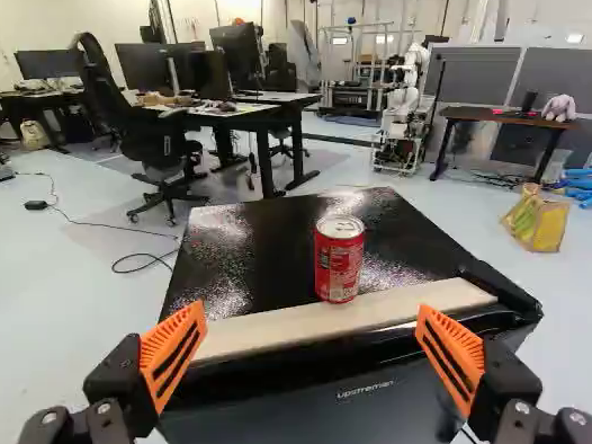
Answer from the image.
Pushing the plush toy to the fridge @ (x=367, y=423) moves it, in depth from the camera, closer
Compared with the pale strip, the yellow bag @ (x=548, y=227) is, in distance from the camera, farther.
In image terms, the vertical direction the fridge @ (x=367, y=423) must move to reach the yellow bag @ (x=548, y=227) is up.
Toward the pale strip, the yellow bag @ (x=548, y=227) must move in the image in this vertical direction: down.
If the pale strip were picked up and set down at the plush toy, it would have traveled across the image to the right.
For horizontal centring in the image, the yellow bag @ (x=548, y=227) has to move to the left.
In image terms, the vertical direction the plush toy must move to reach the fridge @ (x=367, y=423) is down.
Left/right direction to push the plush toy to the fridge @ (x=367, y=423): left.
